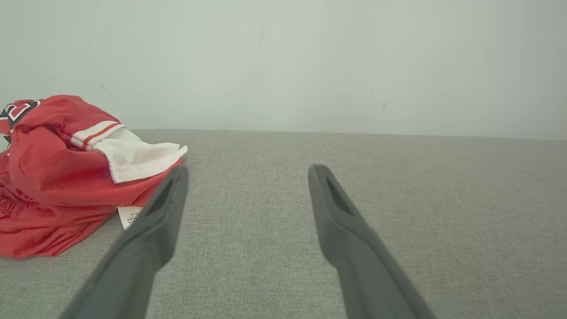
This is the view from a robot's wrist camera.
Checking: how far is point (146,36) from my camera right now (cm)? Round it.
55 cm
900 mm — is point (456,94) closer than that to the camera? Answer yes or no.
yes
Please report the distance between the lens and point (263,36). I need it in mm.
577 mm
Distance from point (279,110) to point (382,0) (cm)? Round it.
27 cm
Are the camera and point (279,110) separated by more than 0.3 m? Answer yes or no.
yes
